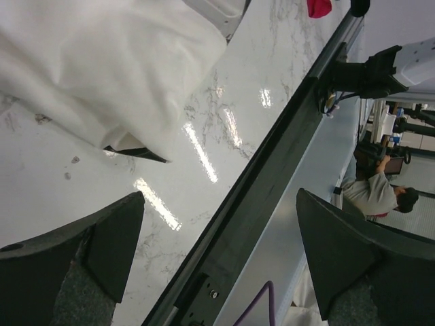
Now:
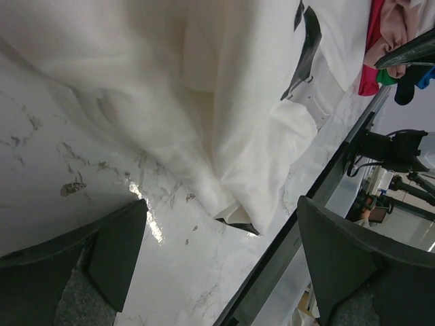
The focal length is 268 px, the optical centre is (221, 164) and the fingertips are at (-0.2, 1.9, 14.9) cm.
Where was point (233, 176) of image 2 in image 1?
[76, 82]
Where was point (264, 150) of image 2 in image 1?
[126, 52]
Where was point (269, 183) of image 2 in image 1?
[151, 93]
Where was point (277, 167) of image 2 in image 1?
[157, 73]
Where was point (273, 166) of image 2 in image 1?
[149, 72]
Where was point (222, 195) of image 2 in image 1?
[87, 114]
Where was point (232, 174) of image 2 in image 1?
[73, 79]
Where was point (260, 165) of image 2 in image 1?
[123, 69]
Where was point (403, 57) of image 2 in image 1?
out of view
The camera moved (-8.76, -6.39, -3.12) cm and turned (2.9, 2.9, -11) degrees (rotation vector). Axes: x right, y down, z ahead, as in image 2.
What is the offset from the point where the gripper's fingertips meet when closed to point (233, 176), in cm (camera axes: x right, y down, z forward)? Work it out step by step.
In image 1: (76, 82)
Lens distortion: small
Without the rotation = (76, 82) rotated by (-2.9, -2.9, 11) degrees = (78, 67)
Disparity in x = 78 − 233 = -155 px
Pixels from centre = 78 − 221 = -143 px
Depth = (focal length × move right − pixels from centre × move ahead) ÷ disparity = (268 × (-8.76) − (-143) × (-3.12)) ÷ (-155) = (-2347.68 − 446.16) ÷ (-155) = -2793.84 ÷ (-155) = 18.0 cm
Right of the camera = (x − centre x) × depth ÷ focal length = (233 − 221) × 18.0 ÷ 268 = 0.8 cm
Down from the camera = (y − centre y) × depth ÷ focal length = (176 − 164) × 18.0 ÷ 268 = 0.8 cm
From the fingertips = (right, down, depth) − fingertips = (0.8, 0.8, 18.0) − (-0.2, 1.9, 14.9) = (1.0, -1.1, 3.1) cm
Between the fingers? no
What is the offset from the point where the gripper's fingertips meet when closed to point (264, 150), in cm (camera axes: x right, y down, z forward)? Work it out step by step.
In image 1: (126, 52)
Lens distortion: small
Without the rotation = (126, 52) rotated by (-2.9, -2.9, 11) degrees = (135, 49)
Disparity in x = 135 − 264 = -129 px
Pixels from centre = 135 − 221 = -86 px
Depth = (focal length × move right − pixels from centre × move ahead) ÷ disparity = (268 × (-8.76) − (-86) × (-3.12)) ÷ (-129) = (-2347.68 − 268.32) ÷ (-129) = -2616 ÷ (-129) = 20.3 cm
Right of the camera = (x − centre x) × depth ÷ focal length = (264 − 221) × 20.3 ÷ 268 = 3.3 cm
Down from the camera = (y − centre y) × depth ÷ focal length = (150 − 164) × 20.3 ÷ 268 = -1.1 cm
From the fingertips = (right, down, depth) − fingertips = (3.3, -1.1, 20.3) − (-0.2, 1.9, 14.9) = (3.5, -3.0, 5.4) cm
Between the fingers? no
